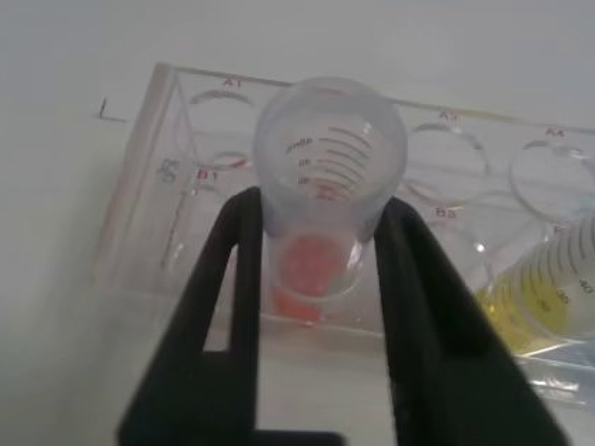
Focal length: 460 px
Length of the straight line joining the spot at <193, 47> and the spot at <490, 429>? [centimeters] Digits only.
23.1
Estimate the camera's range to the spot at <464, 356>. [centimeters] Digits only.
7.8
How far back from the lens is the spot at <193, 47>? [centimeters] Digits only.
24.4
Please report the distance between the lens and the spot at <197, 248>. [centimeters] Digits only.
19.9
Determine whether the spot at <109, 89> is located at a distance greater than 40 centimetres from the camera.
No.
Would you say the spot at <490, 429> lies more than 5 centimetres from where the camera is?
Yes.
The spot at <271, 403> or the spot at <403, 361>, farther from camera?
spot at <271, 403>
